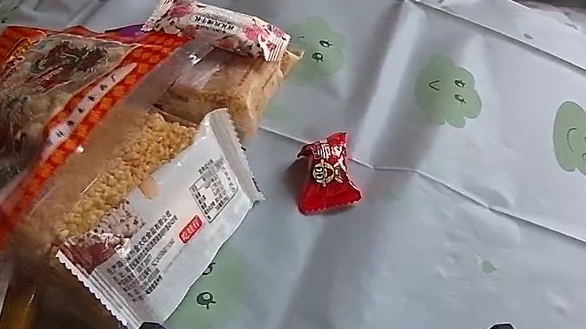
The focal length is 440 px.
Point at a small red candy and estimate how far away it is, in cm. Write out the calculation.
Location: (328, 174)
Opposite edges: (314, 141), (332, 211)
Size in the image = sqrt((332 - 314)^2 + (211 - 141)^2) = 72 px
True size: about 3.5 cm
Depth = focal length * true size / size in the image = 440 * 3.5 / 72 = 21.4 cm
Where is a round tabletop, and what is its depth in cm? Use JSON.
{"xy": [476, 205], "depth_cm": 21.6}
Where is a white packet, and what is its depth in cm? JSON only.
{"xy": [170, 234], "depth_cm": 15.7}
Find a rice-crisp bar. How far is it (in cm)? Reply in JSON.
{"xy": [207, 79], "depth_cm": 21.0}
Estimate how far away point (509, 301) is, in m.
0.189
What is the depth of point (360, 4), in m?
0.296
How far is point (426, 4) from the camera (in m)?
0.306
